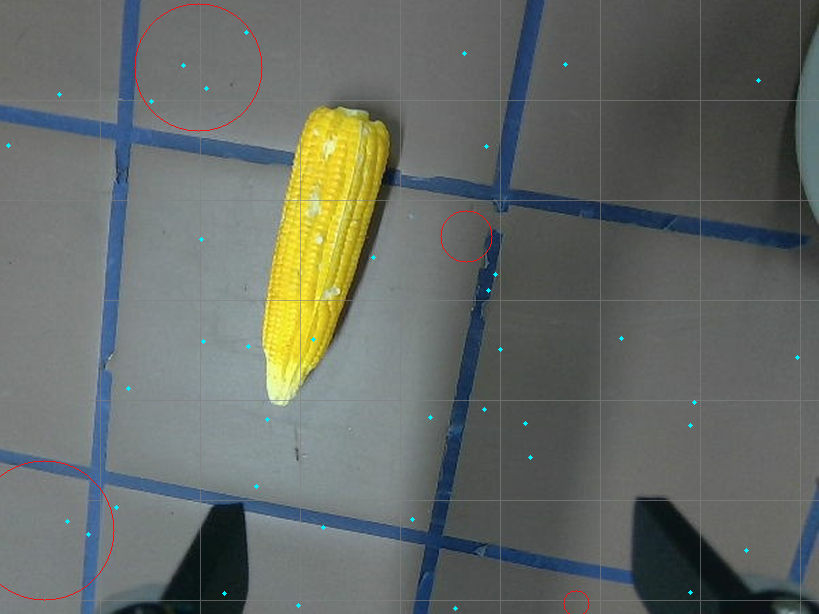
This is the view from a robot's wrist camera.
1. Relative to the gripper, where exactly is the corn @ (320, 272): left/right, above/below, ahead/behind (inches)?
Left: 2.0 inches, then up: 1.7 inches, then forward: 8.1 inches.
